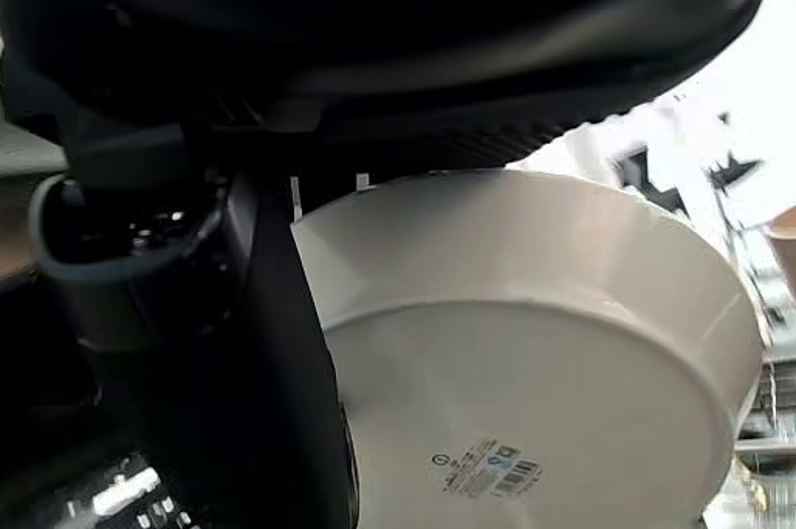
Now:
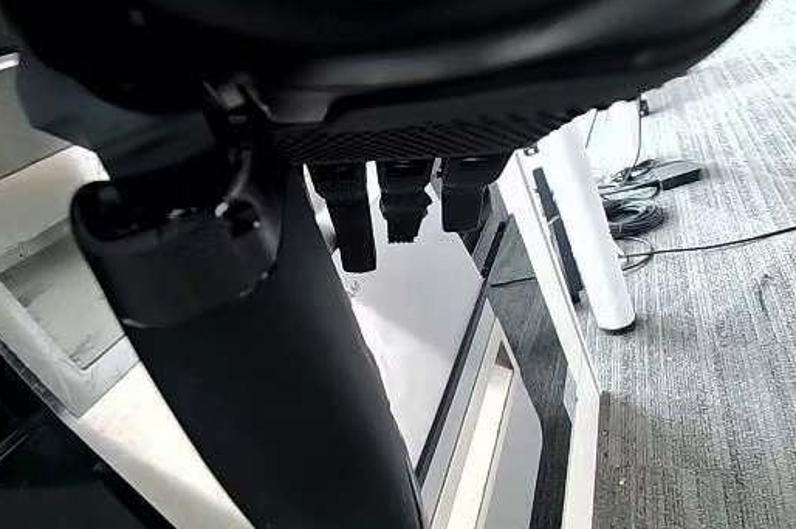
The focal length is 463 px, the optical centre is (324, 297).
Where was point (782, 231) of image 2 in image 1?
out of view
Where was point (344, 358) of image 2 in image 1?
on the gripper
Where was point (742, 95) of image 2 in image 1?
out of view
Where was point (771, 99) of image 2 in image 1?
out of view
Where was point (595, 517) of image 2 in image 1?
out of view
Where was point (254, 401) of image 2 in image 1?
on the gripper
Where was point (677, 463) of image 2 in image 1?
out of view
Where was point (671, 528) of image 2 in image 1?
out of view
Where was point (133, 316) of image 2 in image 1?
on the gripper
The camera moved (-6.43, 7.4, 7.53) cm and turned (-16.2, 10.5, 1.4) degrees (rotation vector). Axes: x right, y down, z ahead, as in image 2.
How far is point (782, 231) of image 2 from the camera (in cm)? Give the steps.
Same point in image 1: out of view, so can't triangulate
Depth by eye ≈ 83.0 cm
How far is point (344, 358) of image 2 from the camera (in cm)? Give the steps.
Same point in image 1: it moves with the camera, so can't triangulate
Depth by eye ≈ 7.0 cm
